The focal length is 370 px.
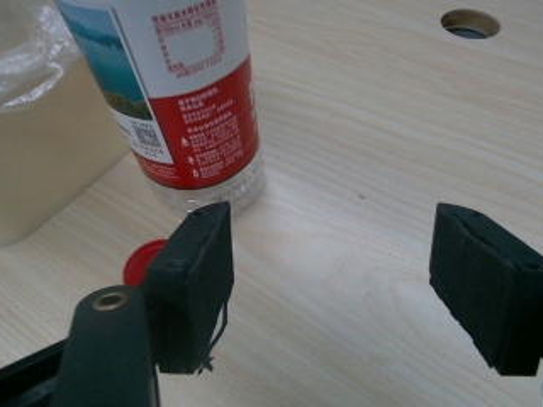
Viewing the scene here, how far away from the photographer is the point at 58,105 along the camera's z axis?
0.190 m

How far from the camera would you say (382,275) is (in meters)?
0.179

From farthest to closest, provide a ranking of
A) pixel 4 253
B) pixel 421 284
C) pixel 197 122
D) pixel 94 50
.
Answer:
pixel 4 253 > pixel 421 284 > pixel 197 122 > pixel 94 50

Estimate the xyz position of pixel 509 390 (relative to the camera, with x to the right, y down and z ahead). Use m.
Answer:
(0.099, 0.078, 0.145)

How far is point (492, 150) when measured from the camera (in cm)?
21.9

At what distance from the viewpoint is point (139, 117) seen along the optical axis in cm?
14.4

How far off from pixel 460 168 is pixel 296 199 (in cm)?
10.1

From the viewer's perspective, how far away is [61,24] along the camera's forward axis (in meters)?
0.166

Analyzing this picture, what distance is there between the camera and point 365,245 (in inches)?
7.49

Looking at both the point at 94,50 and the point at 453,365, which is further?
the point at 453,365

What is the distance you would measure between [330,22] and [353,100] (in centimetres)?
10.7

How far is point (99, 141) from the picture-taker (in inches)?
8.76

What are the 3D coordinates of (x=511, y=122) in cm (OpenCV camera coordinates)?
(15.9, -5.3, 23.1)

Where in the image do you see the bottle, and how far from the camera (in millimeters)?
(182, 102), 138 millimeters

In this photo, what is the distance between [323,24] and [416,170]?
0.577ft

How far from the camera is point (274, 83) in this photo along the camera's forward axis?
0.275m

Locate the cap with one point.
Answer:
(143, 260)

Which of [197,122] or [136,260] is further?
[136,260]

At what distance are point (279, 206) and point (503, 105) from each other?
0.564 feet
